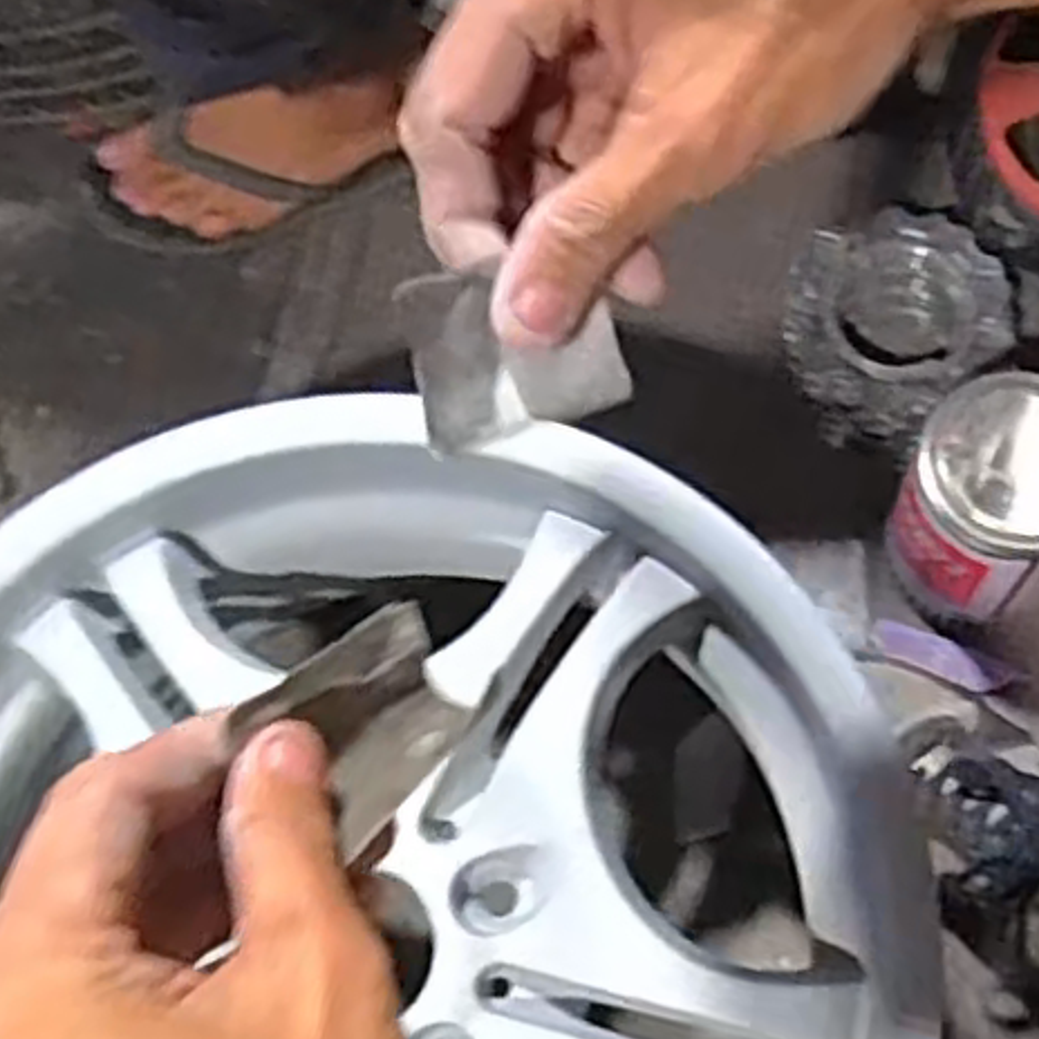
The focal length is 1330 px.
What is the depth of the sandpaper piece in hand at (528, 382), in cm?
30.9
